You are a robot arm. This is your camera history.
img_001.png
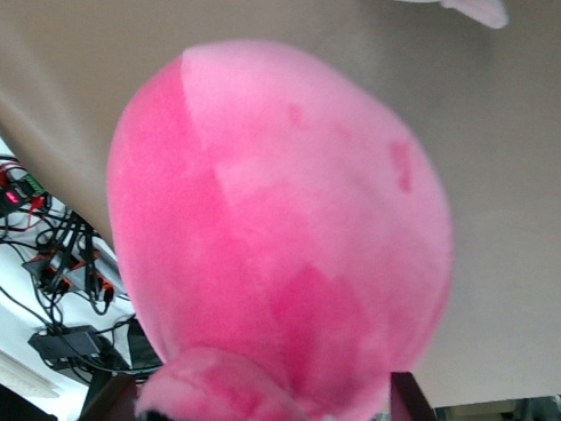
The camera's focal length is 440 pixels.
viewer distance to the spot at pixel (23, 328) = 37.3 in.
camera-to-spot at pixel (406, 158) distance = 8.3 in.
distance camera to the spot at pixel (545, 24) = 16.7 in.
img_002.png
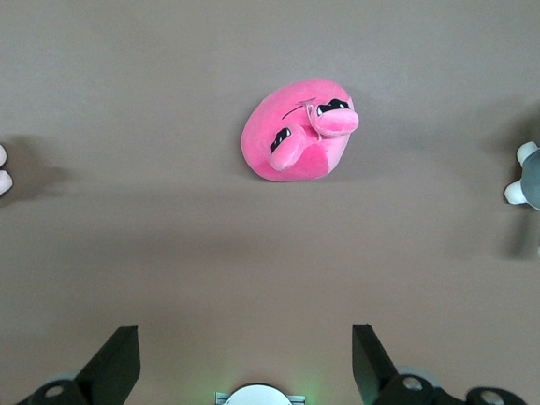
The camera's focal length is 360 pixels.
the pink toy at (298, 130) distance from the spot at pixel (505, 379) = 27.0 in.
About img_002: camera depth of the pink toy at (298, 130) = 17.6 in.
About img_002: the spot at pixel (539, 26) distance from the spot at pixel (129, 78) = 27.5 in.
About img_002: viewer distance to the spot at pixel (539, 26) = 23.4 in.
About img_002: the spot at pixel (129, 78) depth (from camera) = 24.7 in.
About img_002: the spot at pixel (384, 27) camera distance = 23.7 in.
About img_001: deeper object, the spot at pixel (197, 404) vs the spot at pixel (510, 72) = The spot at pixel (510, 72).
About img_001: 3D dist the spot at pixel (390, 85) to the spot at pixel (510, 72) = 4.9 in.
